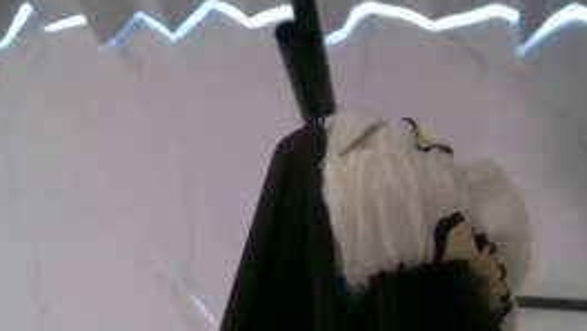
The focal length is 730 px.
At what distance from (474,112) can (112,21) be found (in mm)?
852

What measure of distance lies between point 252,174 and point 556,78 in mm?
627

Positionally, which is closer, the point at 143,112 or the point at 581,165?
the point at 581,165

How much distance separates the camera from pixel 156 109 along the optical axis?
1.561 meters

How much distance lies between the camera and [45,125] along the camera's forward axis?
159.5cm

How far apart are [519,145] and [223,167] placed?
1.883 feet

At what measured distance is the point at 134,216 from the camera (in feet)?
4.701

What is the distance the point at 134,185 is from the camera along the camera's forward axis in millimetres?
1471

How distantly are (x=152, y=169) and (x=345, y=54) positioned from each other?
0.478m

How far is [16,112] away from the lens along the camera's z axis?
1.629m

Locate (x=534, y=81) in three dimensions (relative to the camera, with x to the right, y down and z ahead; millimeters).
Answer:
(474, -166, 1429)

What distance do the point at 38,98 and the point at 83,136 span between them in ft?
0.563

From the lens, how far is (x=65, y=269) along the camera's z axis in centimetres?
139.9

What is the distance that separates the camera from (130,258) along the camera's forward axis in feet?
4.552

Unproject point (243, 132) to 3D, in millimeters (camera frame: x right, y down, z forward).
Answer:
(-104, -68, 1489)

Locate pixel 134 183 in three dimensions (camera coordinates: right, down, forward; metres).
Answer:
(-0.328, 0.038, 1.474)

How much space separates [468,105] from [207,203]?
0.549 m

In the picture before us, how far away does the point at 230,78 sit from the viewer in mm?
1568

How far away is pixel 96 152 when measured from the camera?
1.531 meters
